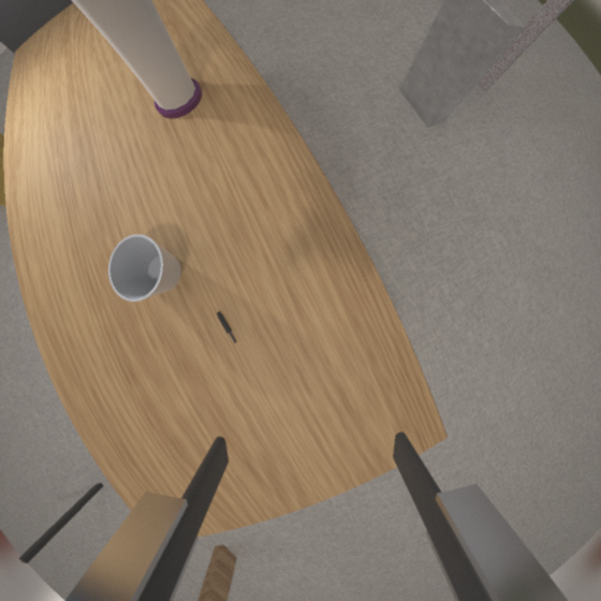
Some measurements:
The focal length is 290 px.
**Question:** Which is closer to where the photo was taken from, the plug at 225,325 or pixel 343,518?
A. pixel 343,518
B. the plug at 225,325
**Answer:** B

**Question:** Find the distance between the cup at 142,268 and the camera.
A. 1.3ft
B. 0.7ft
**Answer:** A

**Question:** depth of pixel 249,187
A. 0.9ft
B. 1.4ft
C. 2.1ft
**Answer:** B

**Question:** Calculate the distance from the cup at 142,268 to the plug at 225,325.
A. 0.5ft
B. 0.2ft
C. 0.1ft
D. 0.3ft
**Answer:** A

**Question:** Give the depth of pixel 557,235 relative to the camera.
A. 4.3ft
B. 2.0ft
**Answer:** A

